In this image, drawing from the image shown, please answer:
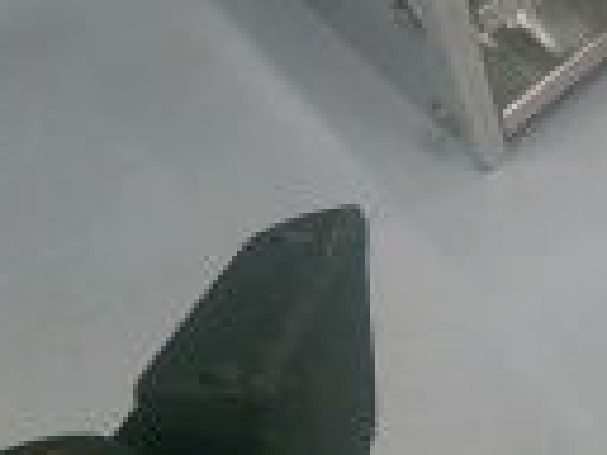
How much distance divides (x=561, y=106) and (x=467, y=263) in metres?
0.044

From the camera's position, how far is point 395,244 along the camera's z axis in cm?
21.9

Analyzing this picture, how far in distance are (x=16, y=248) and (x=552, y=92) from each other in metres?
0.124

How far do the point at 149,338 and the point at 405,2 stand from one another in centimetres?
8.7

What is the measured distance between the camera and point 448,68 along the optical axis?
199mm

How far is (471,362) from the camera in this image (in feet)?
0.652

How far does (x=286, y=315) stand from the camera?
3.34 inches

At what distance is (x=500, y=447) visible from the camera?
0.616 feet

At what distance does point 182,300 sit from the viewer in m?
0.228

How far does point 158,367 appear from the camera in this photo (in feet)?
0.263

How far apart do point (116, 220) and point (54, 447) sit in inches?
6.70

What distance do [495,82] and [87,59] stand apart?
0.112 metres

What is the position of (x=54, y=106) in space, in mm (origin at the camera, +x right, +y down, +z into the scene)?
(-57, -29, 271)

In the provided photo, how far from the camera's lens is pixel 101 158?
10.14 inches

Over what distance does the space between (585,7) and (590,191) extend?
0.039 meters

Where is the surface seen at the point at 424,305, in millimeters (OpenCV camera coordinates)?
(25, 16, 209)

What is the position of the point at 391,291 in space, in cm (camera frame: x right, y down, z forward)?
(1.8, 1.3, 21.4)

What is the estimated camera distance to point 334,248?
3.79 inches
